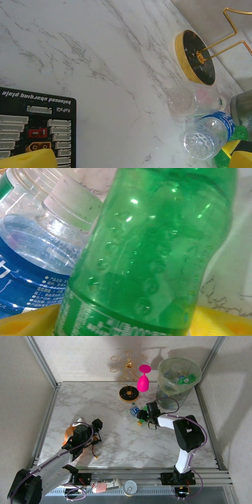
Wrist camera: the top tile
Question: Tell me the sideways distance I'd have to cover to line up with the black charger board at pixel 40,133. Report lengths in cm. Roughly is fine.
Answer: left 9 centimetres

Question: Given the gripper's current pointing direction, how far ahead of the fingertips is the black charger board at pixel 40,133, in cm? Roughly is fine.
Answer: 5 centimetres

